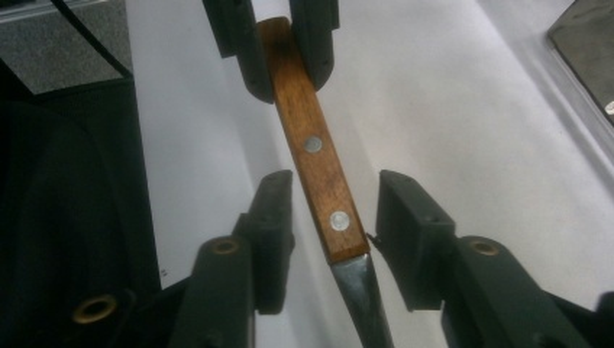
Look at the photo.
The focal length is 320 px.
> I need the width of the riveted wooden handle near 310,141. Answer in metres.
approximately 0.013 metres
